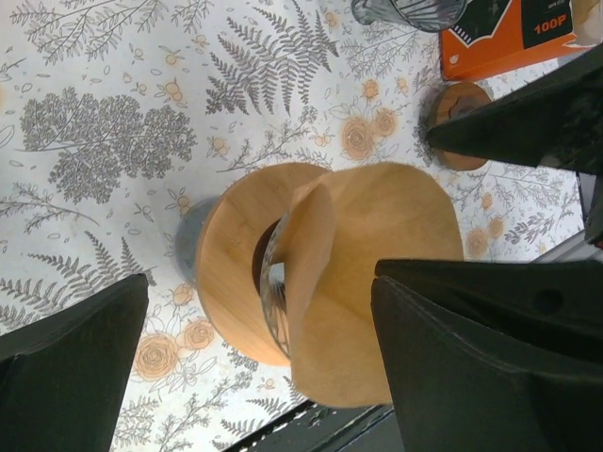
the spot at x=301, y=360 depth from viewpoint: 18.2 centimeters.
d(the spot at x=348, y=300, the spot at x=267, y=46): 26.2 centimeters.
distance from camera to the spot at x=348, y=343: 20.6 centimeters.
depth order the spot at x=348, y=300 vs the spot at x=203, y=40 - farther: The spot at x=203, y=40.
